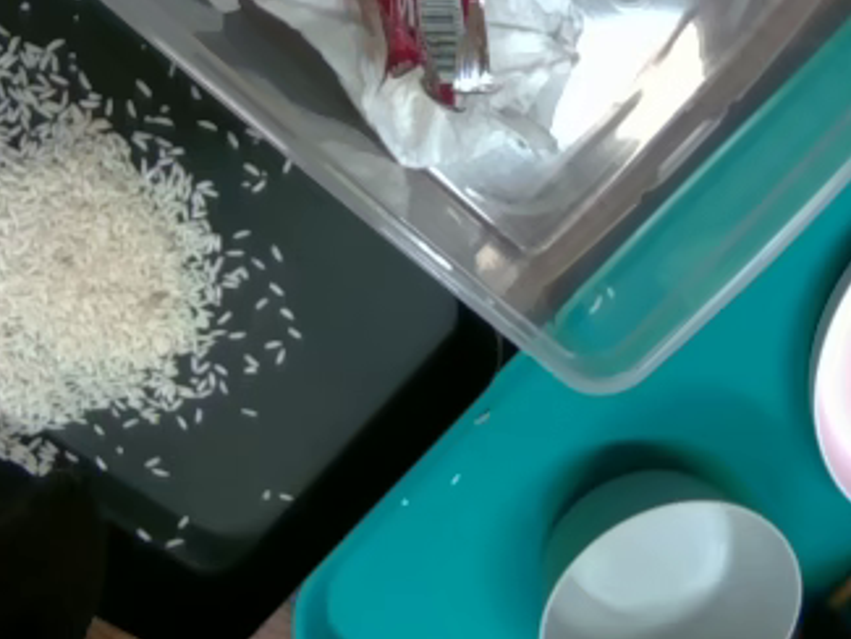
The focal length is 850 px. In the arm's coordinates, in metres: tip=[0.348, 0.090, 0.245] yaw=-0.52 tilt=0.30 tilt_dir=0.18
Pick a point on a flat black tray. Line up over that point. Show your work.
Flat black tray: at (357, 373)
Where the gripper would land: (371, 156)
Gap right in the image ≈ -0.007 m
Gap up in the image ≈ -0.098 m
Image right, in the arm's axes = (cos(yaw), sin(yaw)) = (cos(-0.52), sin(-0.52)) = (0.868, -0.497)
Image up, in the arm's axes = (-sin(yaw), cos(yaw)) = (0.497, 0.868)
Move = gap right × image right + gap up × image up = -0.007 × (0.868, -0.497) + (-0.098) × (0.497, 0.868) = (-0.055, -0.082) m
Target = tip + move = (0.348, 0.090) + (-0.055, -0.082) = (0.293, 0.008) m
Distance to move = √((-0.055)² + (-0.082)²) = 0.099 m
Lined up to begin with (within 0.02 m)? 0.099 ≥ 0.02, so no
